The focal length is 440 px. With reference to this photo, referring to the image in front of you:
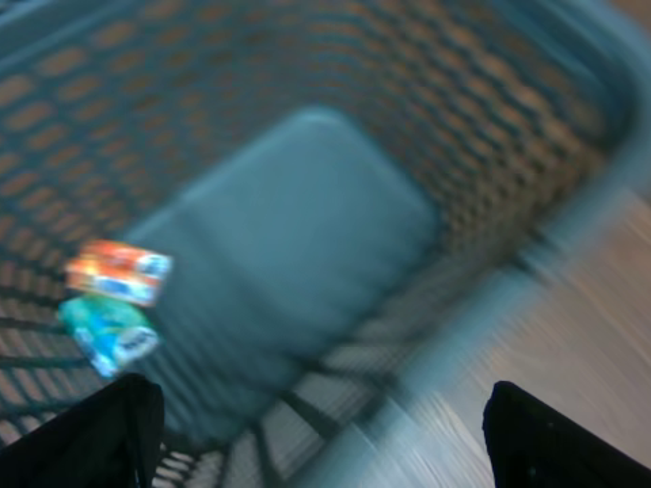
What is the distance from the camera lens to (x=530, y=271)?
0.682 ft

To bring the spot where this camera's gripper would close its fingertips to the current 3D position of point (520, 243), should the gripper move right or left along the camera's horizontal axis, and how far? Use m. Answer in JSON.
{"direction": "right", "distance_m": 0.098}

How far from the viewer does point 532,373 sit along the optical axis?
477mm

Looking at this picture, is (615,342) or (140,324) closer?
(140,324)

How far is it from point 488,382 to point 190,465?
30.7 centimetres

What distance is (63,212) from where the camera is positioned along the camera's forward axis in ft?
1.18

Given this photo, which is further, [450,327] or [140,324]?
[140,324]

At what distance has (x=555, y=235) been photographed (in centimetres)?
21.4

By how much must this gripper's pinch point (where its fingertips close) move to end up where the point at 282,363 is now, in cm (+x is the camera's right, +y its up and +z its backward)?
(-3.9, -8.0, -32.4)

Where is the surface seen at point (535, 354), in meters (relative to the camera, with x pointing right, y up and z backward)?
(0.230, -0.122, -0.484)

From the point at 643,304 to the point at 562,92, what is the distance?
1.156 ft

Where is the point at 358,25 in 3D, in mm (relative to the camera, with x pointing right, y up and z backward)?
(30, 201, -403)

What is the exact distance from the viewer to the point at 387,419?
0.601 feet

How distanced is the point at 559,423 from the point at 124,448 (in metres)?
0.08

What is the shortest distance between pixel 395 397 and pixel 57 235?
330mm

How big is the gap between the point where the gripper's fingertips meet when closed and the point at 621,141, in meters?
0.26

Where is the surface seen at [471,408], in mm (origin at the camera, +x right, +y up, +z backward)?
(152, -171, -457)

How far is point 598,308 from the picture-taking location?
51.1 centimetres

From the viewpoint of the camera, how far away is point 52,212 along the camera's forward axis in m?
0.35

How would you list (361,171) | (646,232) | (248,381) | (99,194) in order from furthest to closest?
(646,232) → (361,171) → (248,381) → (99,194)

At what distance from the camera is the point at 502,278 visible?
20.9 centimetres

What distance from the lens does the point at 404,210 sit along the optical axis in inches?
19.14

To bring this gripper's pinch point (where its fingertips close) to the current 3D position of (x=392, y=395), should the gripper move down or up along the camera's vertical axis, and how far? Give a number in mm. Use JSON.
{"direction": "down", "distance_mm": 30}

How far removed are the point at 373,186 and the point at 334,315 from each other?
0.499 ft

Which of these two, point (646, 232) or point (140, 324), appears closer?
point (140, 324)

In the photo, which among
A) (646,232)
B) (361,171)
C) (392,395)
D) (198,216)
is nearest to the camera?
(392,395)

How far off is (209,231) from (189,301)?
0.247 feet
